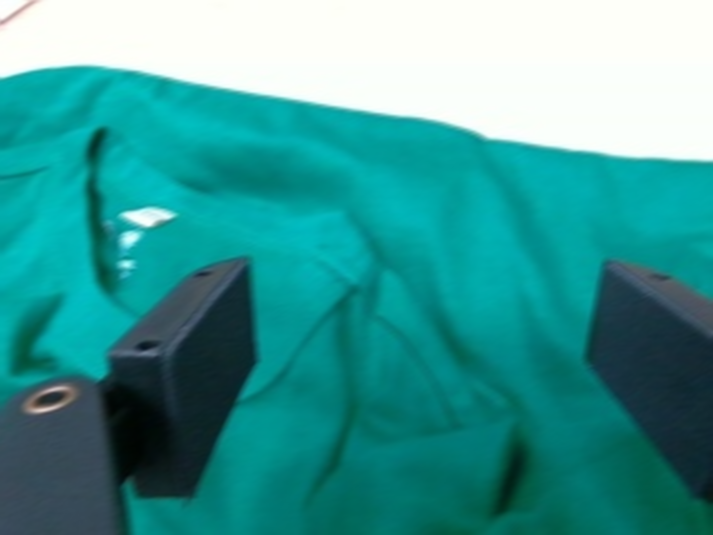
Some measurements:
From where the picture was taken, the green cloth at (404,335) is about 14.1 cm away.
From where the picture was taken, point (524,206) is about 16.8 cm away.
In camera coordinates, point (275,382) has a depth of 13.6 cm.
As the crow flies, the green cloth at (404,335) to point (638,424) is 7.1 cm.
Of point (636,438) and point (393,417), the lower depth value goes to point (636,438).
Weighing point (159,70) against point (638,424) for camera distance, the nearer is point (638,424).
